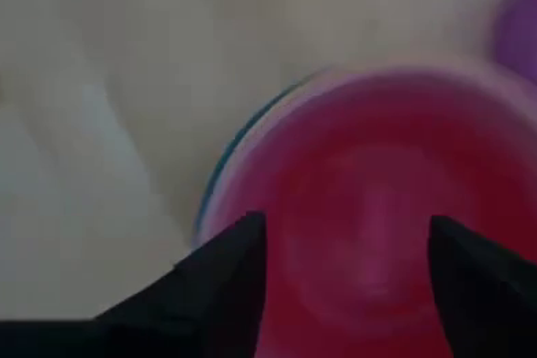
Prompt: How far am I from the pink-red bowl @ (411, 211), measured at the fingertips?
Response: Around 110 millimetres.

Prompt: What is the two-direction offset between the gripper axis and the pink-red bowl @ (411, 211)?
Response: Right by 41 millimetres; down by 42 millimetres.

